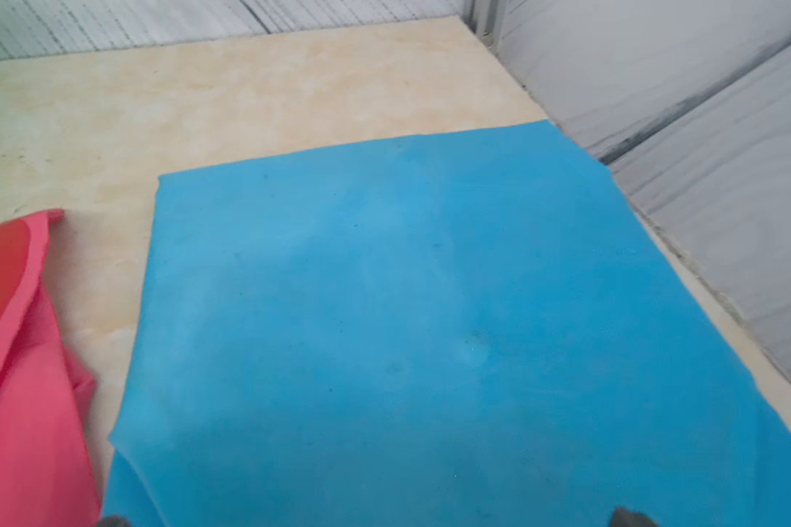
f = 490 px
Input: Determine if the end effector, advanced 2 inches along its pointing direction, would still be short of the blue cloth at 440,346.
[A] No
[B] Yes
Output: [B] Yes
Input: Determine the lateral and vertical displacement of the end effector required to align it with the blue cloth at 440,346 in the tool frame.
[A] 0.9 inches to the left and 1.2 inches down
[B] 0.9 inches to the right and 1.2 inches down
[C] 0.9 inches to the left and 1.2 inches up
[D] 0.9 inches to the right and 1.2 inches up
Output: [B] 0.9 inches to the right and 1.2 inches down
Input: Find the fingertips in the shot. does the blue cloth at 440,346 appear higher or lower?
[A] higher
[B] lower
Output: [A] higher
